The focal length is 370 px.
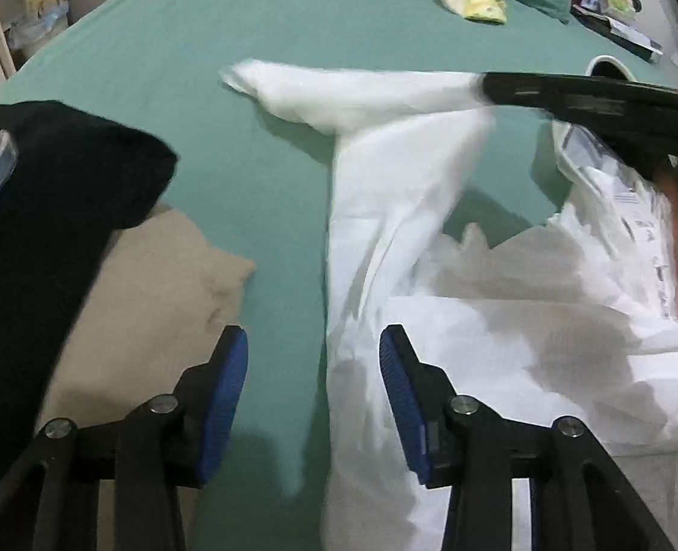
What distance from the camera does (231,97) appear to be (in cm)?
26.4

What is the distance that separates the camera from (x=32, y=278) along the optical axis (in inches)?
3.58

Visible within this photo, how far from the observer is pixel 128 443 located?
0.201 feet

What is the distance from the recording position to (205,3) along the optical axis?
1.205 feet

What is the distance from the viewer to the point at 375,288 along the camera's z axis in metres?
0.190

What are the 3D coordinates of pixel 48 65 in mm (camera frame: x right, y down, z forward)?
(-320, -225, 265)

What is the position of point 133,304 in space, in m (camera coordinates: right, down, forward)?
(-0.073, 0.012, 0.118)

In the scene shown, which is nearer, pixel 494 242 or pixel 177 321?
pixel 177 321

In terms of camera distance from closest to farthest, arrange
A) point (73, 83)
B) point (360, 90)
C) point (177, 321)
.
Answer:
point (177, 321), point (360, 90), point (73, 83)

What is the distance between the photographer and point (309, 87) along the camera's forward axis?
22.5cm

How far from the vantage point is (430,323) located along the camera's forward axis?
0.606 feet

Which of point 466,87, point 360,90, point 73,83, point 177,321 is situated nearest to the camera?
point 177,321

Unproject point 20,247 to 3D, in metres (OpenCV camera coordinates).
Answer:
(-0.105, -0.006, 0.089)

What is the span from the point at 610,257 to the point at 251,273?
0.259 m

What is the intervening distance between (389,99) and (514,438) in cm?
19.1

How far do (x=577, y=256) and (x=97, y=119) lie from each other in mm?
300

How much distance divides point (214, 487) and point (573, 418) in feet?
0.464

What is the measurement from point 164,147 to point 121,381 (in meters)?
0.101

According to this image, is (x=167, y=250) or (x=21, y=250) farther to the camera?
(x=167, y=250)

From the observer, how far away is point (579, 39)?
590 mm

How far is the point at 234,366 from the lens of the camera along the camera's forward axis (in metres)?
0.101

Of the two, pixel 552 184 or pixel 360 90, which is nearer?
pixel 360 90
